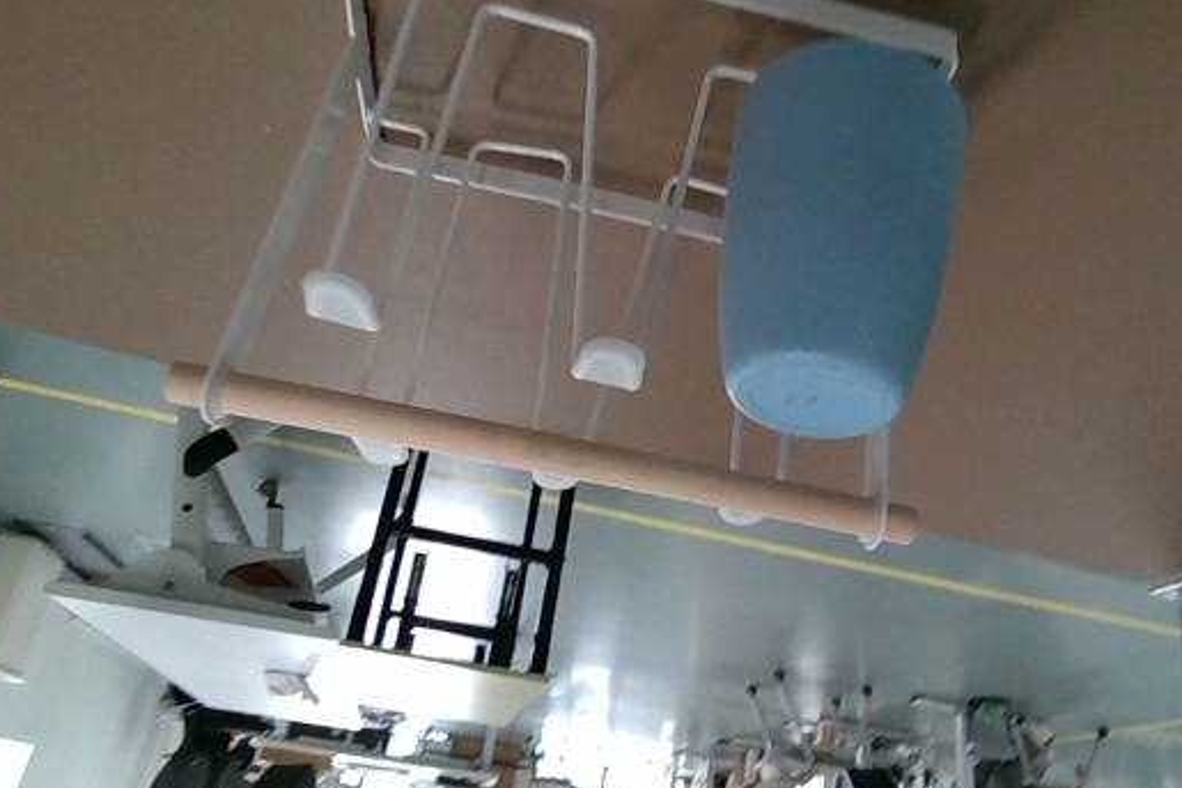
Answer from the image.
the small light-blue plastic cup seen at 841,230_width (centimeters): 7
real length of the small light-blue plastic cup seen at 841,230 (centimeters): 12
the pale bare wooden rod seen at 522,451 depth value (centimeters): 29
